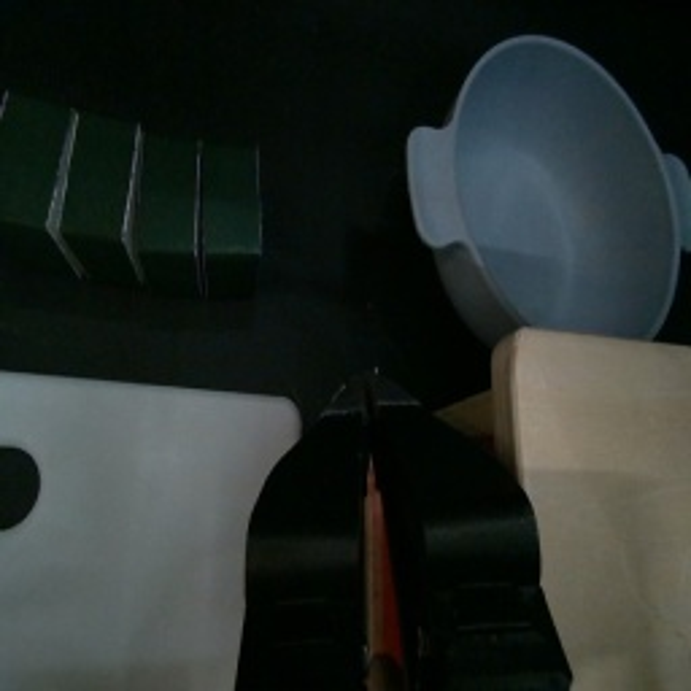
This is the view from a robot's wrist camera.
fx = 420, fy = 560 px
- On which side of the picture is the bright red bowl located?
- The bowl on the right is blue-grey, not red.
- From the camera's point of view, which is nearer: pixel [284, 352] or pixel [133, 438]?
- Pixel [133, 438].
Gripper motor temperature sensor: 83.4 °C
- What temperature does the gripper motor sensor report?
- 83.4 °C
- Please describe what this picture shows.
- The picture shows a black gripper above a dark surface, with a blue-grey bowl, a row of dark green block-like objects, a white board and a pale wooden board around it.
- What's the range from the camera to the blue-grey bowl at pixel [560, 187]? Report lengths in cm.
- 25.0 centimeters.
- In this image, which is closer: the box at pixel [600, 408] or the spot at pixel [136, 192]?
- The box.
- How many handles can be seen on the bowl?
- Two handles can be seen on the bowl.
